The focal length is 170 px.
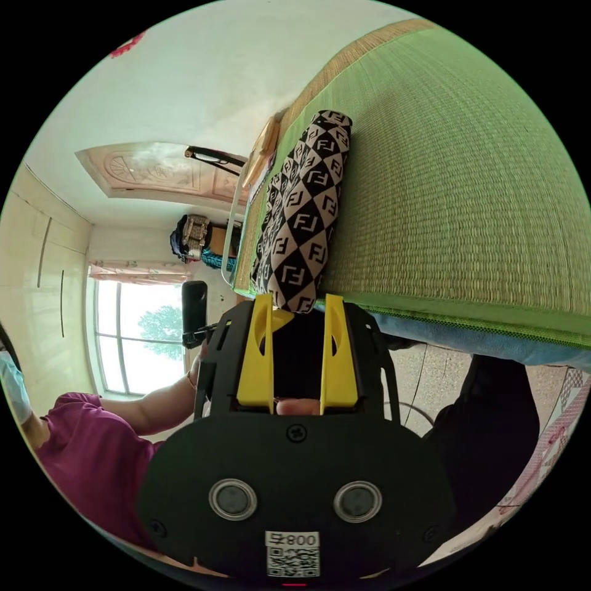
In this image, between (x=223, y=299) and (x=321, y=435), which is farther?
(x=223, y=299)

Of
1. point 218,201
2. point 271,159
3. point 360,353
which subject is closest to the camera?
point 360,353

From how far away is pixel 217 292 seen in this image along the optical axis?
11.296ft

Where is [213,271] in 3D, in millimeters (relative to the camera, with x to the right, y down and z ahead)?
(-1767, -608, 3328)

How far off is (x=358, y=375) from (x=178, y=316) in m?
4.18

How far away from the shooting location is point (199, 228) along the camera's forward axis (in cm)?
230.9

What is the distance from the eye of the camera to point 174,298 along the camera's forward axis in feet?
10.39

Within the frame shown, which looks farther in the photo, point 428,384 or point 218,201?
point 218,201

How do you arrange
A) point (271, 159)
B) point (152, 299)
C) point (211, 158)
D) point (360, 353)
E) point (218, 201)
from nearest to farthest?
point (360, 353) < point (271, 159) < point (211, 158) < point (218, 201) < point (152, 299)

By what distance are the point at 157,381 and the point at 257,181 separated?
4836mm

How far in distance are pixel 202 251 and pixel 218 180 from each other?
1.28m

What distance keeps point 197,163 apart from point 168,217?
158.1 centimetres

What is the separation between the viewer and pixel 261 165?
2.723 ft

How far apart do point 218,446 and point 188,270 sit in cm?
377.7

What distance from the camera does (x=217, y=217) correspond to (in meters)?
2.43

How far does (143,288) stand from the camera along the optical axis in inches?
109.69

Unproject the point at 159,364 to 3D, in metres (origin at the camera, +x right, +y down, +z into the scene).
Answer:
(-3.366, 1.519, 3.204)

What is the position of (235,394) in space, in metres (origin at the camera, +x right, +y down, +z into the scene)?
(-0.025, 0.038, 0.061)

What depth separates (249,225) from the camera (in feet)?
3.30

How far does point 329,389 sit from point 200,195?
281.2 centimetres

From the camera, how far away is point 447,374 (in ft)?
1.78

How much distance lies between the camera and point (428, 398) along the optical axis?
59.3 centimetres

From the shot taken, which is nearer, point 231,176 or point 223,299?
point 231,176
